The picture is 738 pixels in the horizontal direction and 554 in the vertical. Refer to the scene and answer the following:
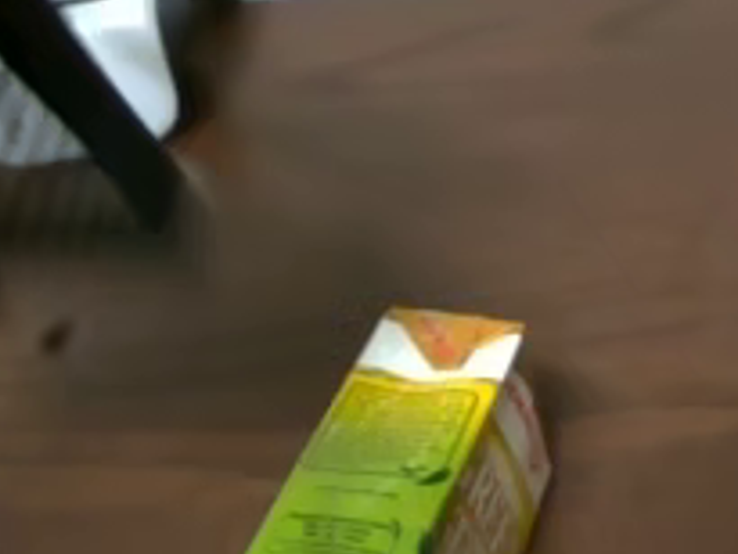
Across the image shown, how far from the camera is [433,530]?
0.247 meters

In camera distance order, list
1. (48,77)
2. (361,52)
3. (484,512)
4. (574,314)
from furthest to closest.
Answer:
1. (361,52)
2. (574,314)
3. (484,512)
4. (48,77)

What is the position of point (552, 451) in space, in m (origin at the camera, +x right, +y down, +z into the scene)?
(0.052, 0.048, 0.331)

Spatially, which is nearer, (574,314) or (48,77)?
(48,77)

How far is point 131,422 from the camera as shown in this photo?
1.272 feet

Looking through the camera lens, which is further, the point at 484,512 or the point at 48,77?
the point at 484,512

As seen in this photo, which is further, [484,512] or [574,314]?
[574,314]

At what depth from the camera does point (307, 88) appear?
54.1 cm

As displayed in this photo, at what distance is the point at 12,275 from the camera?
47.1cm

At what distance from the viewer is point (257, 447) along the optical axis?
1.195 feet

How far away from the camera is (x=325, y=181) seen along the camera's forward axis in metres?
0.474

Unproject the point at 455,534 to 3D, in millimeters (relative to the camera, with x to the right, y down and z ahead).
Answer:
(20, 54, 258)

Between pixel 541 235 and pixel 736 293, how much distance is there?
7.7 cm

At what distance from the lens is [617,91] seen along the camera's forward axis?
0.475 m

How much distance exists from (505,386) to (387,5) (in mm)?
355

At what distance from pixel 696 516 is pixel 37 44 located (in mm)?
200

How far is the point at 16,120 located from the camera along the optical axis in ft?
1.686

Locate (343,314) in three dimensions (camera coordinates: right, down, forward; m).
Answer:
(-0.007, 0.012, 0.403)

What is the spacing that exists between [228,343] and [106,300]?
6.1cm

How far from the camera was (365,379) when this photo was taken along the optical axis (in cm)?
29.0

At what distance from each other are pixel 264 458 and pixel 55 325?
118 mm

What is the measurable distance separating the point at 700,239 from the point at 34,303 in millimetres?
241

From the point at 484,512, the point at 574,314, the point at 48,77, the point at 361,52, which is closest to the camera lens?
the point at 48,77
